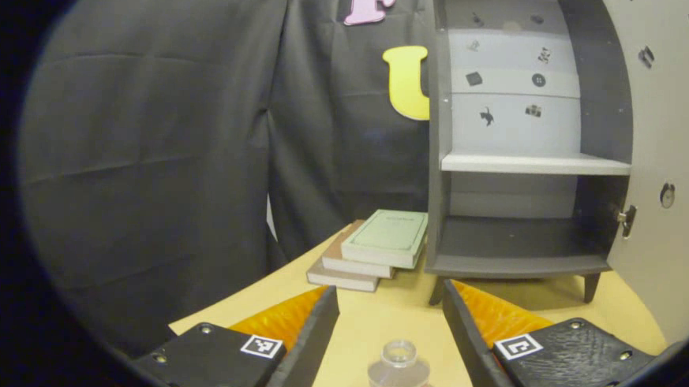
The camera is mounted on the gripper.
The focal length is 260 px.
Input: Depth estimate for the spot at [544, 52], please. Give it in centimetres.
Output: Roughly 42 cm
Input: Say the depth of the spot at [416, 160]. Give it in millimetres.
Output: Roughly 888 mm
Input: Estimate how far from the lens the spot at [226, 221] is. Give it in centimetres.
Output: Roughly 93 cm
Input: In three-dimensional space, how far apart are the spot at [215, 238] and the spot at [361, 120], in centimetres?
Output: Roughly 78 cm
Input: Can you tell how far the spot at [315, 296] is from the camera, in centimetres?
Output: Roughly 14 cm
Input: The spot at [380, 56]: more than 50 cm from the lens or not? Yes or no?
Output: Yes
